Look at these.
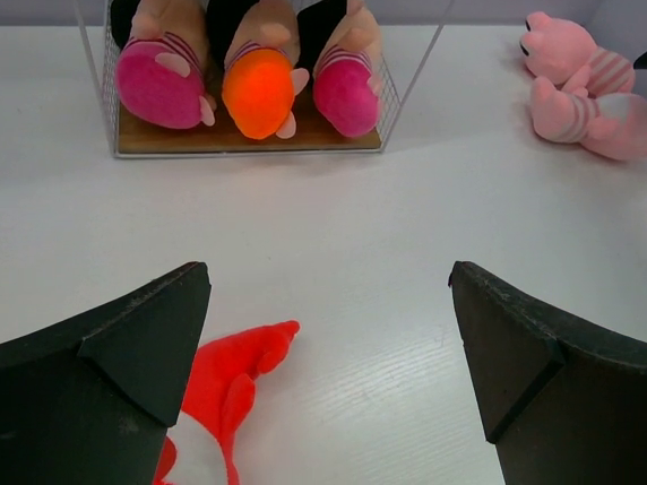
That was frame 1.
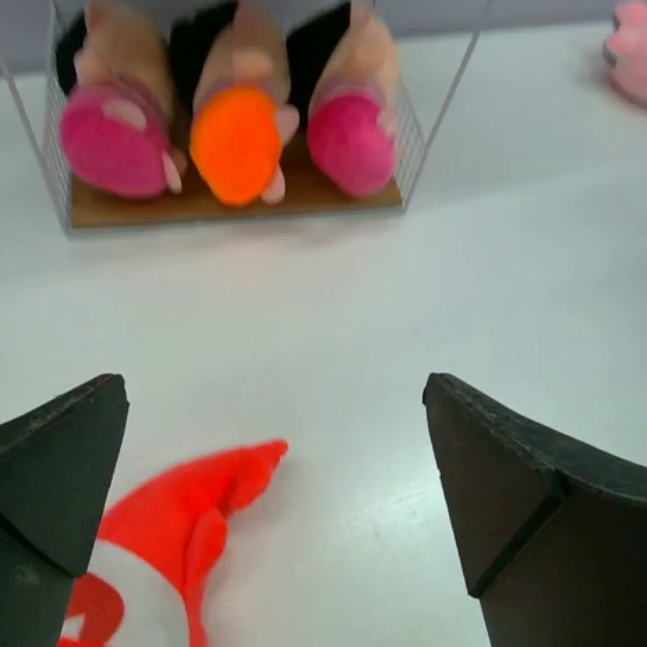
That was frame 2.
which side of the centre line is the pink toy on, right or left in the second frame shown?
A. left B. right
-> A
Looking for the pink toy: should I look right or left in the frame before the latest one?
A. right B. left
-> A
